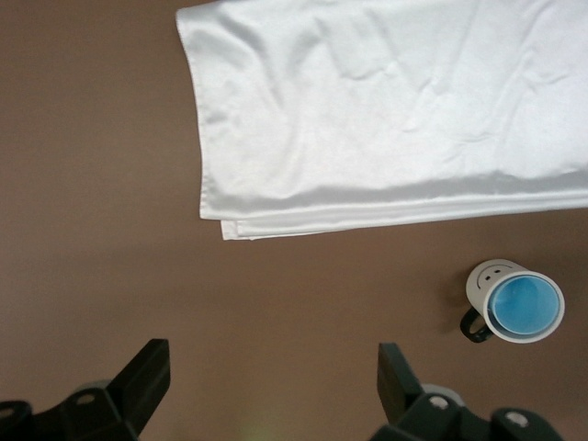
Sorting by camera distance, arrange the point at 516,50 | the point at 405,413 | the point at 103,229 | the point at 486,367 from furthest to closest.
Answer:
the point at 103,229 → the point at 486,367 → the point at 516,50 → the point at 405,413

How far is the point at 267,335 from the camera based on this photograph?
587 mm

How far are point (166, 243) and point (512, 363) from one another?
576mm

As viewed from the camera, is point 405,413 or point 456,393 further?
point 456,393

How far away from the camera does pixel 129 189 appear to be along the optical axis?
0.58 m

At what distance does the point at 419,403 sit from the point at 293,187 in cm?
45.1

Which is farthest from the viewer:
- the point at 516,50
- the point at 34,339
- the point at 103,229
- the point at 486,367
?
the point at 34,339

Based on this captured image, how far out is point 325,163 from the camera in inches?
20.92

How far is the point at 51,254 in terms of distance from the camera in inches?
24.47

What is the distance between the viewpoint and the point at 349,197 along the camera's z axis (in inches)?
20.89

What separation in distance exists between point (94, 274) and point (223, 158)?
0.31m

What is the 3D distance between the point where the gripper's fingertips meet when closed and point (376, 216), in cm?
39.4

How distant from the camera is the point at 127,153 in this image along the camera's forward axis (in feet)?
1.89

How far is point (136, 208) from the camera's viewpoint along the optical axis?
0.59 meters

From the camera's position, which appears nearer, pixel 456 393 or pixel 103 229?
pixel 456 393

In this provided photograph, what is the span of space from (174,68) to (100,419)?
556 mm

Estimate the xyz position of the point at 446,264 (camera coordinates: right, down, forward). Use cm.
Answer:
(22.3, 5.9, 53.2)

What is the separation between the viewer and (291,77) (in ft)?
1.71

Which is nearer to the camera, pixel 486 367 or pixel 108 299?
pixel 486 367

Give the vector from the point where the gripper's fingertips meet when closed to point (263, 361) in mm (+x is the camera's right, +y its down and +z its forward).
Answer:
(-46, 167, 430)

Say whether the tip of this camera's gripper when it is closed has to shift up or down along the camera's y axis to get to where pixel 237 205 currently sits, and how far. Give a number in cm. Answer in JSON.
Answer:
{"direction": "up", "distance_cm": 9.2}

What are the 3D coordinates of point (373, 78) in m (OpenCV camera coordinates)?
(0.110, -0.209, 0.508)

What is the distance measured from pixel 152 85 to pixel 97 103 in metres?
0.10

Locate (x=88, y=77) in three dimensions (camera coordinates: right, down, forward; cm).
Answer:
(-33.5, -23.6, 56.7)

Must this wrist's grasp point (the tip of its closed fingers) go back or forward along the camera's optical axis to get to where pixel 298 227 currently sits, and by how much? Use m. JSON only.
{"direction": "forward", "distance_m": 0.384}

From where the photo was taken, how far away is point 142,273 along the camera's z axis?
1.975ft

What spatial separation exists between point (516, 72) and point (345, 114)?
23.6cm
